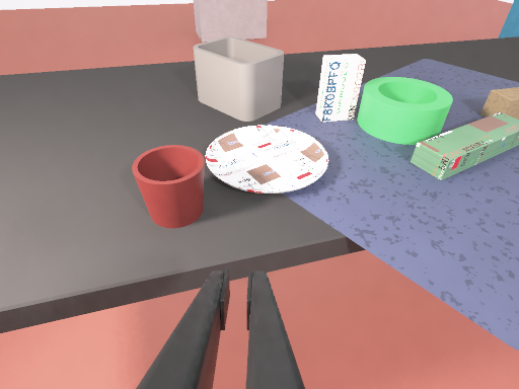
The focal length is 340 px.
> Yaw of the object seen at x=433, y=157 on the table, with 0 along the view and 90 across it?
Approx. 58 deg
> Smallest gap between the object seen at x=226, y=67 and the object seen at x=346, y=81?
Approx. 56 millimeters
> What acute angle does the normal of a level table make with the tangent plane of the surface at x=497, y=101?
Approx. 0 deg
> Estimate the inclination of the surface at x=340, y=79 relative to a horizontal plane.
Approx. 90 deg
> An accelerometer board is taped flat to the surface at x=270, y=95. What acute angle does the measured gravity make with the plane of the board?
Approx. 0 deg
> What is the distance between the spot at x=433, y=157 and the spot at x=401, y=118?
Approx. 71 millimeters
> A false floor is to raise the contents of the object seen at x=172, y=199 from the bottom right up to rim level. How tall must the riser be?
Approx. 53 millimeters
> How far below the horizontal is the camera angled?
Approx. 39 deg
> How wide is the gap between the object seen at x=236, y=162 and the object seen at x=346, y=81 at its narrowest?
Approx. 63 millimeters
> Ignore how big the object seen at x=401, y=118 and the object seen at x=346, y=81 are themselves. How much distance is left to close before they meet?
Approx. 6 millimeters
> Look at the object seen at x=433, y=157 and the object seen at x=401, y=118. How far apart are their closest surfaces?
Approx. 20 millimeters
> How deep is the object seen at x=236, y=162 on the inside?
Approx. 10 millimeters
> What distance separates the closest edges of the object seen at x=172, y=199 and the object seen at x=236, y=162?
Approx. 26 millimeters
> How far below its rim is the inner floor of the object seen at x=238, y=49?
Approx. 73 millimeters
